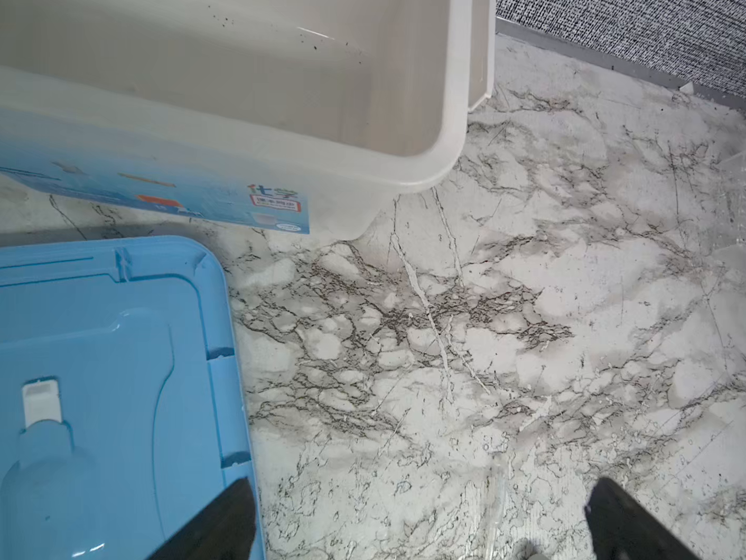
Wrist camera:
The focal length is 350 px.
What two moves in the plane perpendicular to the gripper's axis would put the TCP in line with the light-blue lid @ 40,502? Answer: Left by 24.6cm / down by 12.7cm.
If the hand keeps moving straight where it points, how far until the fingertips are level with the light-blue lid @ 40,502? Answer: Around 9.3cm.
